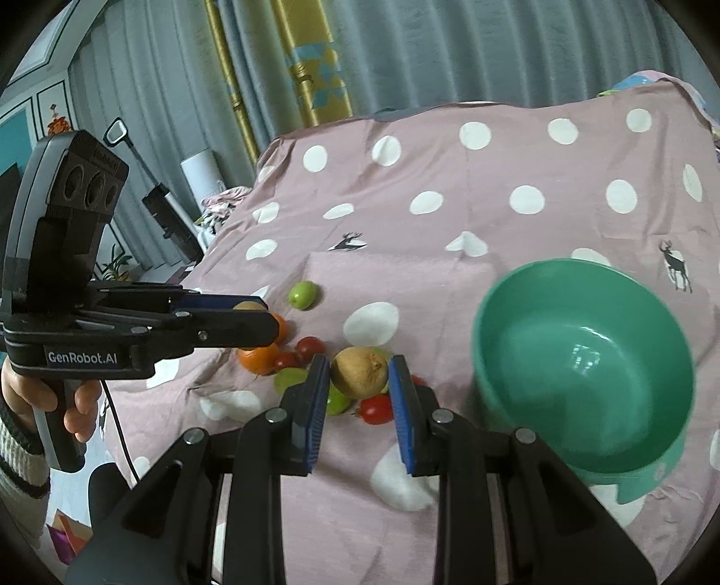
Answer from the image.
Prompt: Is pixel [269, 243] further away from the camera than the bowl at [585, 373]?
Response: Yes.

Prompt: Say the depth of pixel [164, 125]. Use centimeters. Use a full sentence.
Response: The depth of pixel [164, 125] is 103.6 cm.

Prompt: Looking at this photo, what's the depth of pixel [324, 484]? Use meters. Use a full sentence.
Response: The camera sees pixel [324, 484] at a depth of 0.162 m.

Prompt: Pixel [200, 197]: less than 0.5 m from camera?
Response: No.

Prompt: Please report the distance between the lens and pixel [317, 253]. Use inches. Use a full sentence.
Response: The range from the camera to pixel [317, 253] is 16.7 in.

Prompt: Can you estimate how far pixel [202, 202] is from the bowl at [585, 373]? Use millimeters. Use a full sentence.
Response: In the real scene, the bowl at [585, 373] and pixel [202, 202] are separated by 978 mm, point to point.

